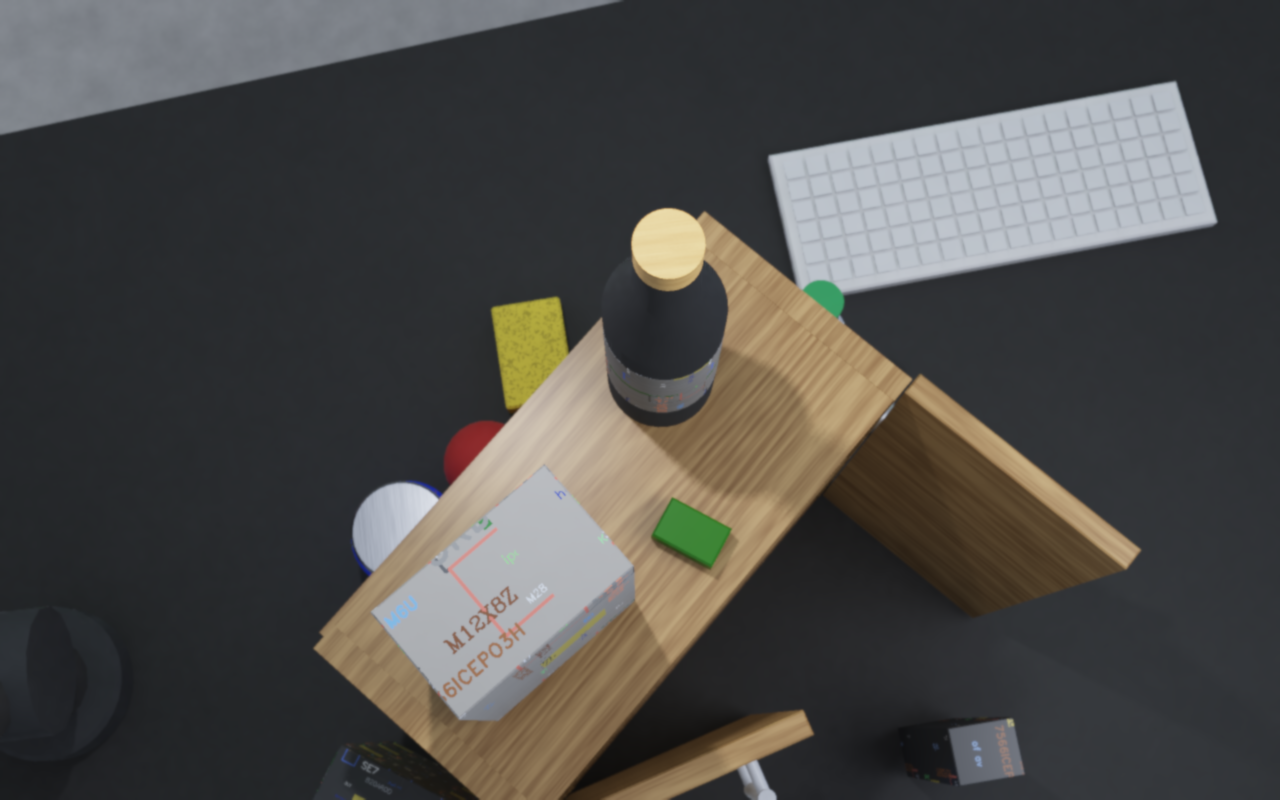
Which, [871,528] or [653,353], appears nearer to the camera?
[653,353]

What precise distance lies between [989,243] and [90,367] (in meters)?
0.756

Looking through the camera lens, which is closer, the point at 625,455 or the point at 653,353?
the point at 653,353

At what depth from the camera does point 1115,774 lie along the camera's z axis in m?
1.148

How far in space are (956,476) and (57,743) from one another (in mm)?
711

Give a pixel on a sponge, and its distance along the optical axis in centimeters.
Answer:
[528, 346], 119.5 centimeters

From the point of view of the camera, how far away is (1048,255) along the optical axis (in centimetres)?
123.4

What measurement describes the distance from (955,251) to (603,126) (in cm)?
31.8

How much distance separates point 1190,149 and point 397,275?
2.236 ft

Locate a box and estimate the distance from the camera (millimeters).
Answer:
(962, 750), 965 millimeters

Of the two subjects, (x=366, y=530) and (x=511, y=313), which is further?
(x=511, y=313)

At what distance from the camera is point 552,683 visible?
0.788 meters

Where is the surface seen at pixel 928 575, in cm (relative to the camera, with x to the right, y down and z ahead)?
(22.8, 13.9, 115.9)

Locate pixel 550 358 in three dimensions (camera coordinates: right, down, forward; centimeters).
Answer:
(-7.3, -3.4, 119.3)

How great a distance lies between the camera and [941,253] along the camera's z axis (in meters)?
1.226

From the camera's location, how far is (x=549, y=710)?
0.785 metres

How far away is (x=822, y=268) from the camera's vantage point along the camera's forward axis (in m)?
1.220

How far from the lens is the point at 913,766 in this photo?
43.86 inches

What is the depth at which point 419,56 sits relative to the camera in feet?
4.198
